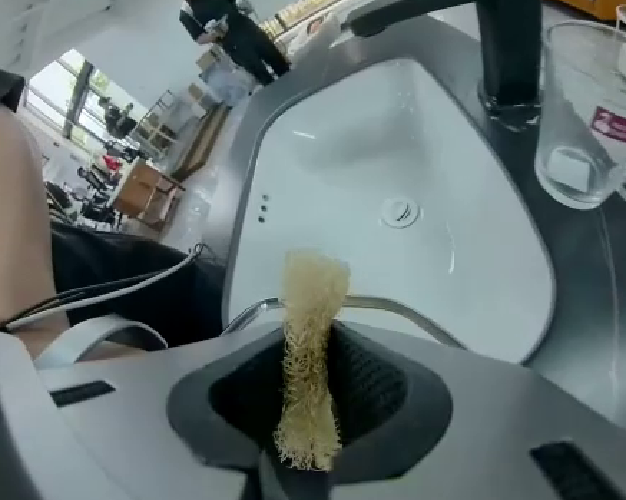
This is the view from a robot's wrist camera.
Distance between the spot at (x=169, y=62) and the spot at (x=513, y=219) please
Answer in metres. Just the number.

4.79

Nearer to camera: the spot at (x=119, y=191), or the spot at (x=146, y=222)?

spot at (x=119, y=191)

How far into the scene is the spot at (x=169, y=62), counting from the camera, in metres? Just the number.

2.51

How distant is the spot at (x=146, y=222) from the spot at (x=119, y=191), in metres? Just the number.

0.55

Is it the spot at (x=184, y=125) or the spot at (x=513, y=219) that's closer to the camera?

spot at (x=513, y=219)

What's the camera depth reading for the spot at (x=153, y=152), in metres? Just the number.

3.34

